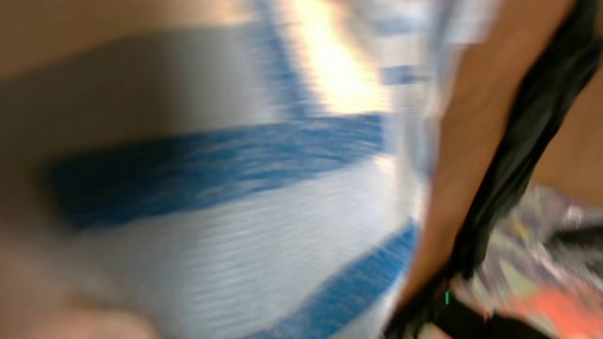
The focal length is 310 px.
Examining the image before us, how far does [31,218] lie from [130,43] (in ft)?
0.218

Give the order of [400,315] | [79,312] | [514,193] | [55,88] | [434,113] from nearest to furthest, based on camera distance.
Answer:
[55,88], [79,312], [434,113], [400,315], [514,193]

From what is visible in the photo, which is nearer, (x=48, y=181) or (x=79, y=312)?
(x=48, y=181)

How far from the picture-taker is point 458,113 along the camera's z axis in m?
0.301

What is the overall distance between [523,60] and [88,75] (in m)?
0.443

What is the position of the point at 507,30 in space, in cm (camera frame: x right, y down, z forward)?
(20.2, -13.8, 29.9)

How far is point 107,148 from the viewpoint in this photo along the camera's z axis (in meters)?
0.107

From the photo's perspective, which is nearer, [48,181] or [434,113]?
[48,181]

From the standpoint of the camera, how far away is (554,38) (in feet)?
1.352

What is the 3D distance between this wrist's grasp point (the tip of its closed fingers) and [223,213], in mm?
70

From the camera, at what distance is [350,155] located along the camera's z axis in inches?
8.14

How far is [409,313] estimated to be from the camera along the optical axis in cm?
43.3

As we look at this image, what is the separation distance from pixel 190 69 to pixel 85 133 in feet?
0.138

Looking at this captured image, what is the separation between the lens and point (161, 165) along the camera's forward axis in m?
0.122

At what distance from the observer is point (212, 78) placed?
121 mm

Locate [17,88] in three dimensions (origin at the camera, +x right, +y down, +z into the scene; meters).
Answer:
(-0.081, -0.023, 0.086)

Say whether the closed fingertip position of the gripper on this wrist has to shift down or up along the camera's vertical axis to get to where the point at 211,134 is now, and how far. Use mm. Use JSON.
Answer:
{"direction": "up", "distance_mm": 49}

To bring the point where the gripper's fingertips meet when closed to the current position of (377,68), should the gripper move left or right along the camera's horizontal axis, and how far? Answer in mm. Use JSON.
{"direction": "right", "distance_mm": 47}

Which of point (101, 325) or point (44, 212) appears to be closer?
point (44, 212)

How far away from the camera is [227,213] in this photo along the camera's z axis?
15.4cm

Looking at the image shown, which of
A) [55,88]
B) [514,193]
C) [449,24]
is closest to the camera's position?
[55,88]

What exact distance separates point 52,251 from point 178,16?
0.094 m

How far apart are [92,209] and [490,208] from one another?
0.545 meters

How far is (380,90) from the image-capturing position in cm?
19.9

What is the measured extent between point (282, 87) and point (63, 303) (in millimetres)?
127

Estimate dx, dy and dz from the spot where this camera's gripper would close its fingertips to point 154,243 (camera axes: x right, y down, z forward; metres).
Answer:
(-0.063, -0.002, 0.037)

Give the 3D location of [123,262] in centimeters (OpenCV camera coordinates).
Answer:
(-7.4, 3.8, 12.6)
